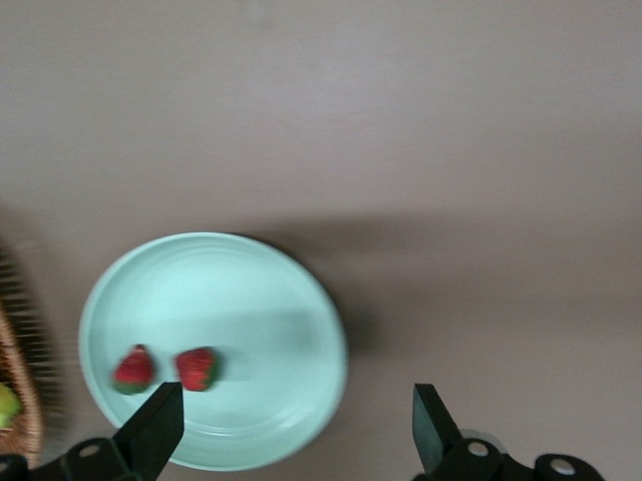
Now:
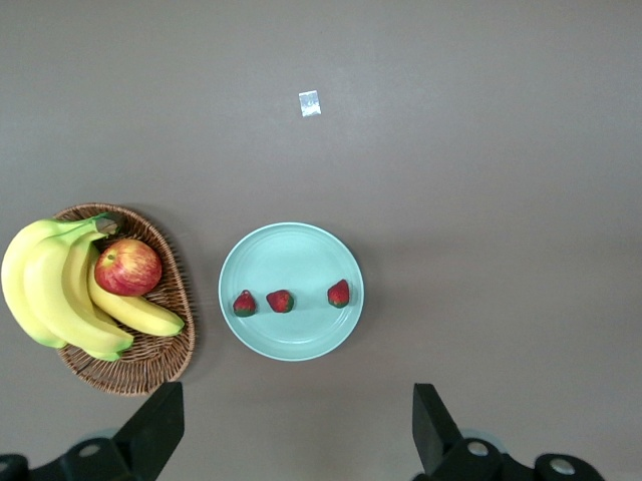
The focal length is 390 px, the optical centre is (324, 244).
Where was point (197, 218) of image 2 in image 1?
[50, 216]
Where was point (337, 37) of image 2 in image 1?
out of view
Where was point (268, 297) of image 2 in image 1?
[179, 359]
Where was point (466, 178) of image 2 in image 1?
[542, 161]
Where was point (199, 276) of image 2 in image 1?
[59, 316]
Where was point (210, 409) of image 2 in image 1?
out of view
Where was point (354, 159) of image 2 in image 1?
[338, 117]
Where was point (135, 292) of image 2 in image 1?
out of view
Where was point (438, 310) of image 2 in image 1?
[474, 387]
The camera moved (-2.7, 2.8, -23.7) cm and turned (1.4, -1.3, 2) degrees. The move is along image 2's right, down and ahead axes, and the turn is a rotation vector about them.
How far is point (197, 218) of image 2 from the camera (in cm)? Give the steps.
In image 1: (50, 216)
Lens distortion: small
Corrected for the turn = (50, 216) rotated by (-1.4, 1.3, -2) degrees = (63, 235)
Parallax in x = 63 - 197 = -134 px
Pixels from centre = 63 - 324 = -261 px
Depth = (focal length * move right - pixels from centre * move ahead) / parallax = (390 * (-2.7) - (-261) * (-23.7)) / (-134) = (-1053 - 6185.7) / (-134) = -7238.7 / (-134) = 54.0 cm
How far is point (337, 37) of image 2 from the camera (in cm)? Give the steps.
In image 1: out of view, so can't triangulate
Estimated depth: about 48.3 cm
